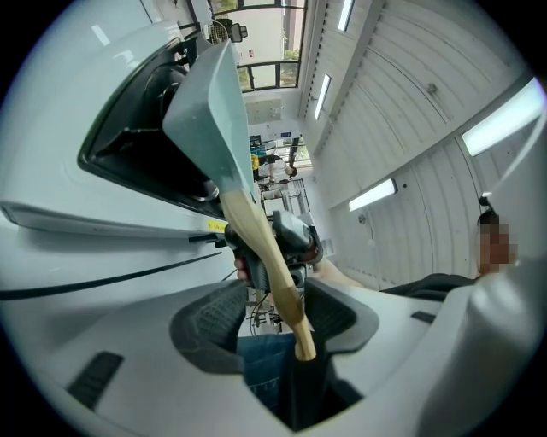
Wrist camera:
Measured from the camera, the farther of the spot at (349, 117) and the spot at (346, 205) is the spot at (346, 205).
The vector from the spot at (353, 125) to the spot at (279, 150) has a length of 2.23 meters.
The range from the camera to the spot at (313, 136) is 3.18 meters.
